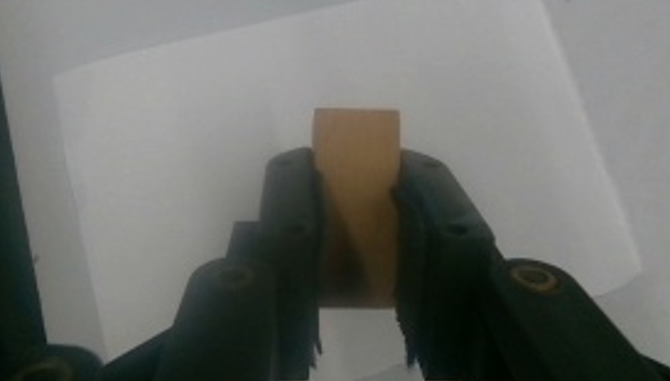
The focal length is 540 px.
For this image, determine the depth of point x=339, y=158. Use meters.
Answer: 0.102 meters
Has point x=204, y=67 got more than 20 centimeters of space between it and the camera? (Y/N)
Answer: N
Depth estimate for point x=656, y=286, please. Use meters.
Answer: 0.155 meters
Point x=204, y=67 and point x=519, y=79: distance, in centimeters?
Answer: 9.3 centimeters
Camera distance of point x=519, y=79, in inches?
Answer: 6.3 inches
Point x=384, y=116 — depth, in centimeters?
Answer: 10.2 centimeters
